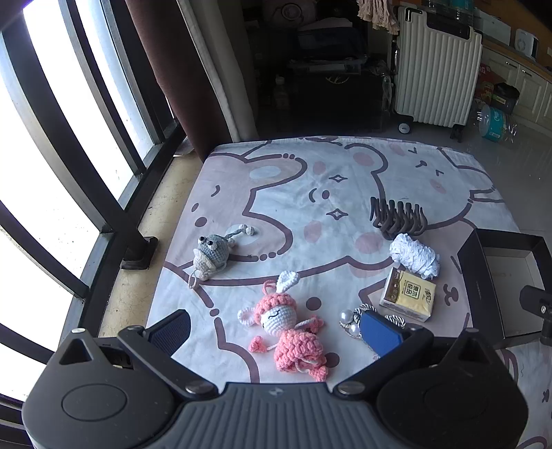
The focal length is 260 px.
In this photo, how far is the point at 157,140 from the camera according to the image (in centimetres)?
57.4

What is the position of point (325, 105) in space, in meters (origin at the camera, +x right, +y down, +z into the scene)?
(0.177, -0.519, 0.794)

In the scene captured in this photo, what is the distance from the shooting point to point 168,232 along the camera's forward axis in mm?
554

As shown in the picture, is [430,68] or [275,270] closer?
[275,270]

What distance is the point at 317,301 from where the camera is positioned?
354 mm

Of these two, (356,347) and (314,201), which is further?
(314,201)

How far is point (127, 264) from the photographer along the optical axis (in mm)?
493

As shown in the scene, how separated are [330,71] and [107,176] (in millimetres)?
768

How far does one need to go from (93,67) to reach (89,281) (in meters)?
0.398

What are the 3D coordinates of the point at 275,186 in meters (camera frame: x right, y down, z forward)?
(0.001, -0.131, 0.502)

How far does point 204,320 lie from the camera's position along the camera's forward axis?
362 millimetres

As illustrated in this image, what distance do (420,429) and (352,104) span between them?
3.165ft

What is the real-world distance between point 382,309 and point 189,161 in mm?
660

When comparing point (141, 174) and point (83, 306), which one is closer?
point (83, 306)

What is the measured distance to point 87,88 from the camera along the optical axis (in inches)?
12.55

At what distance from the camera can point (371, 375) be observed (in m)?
0.062

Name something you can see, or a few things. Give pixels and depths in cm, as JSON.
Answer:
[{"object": "cloth", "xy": [293, 193], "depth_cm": 48.3}]

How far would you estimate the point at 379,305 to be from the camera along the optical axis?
1.099ft
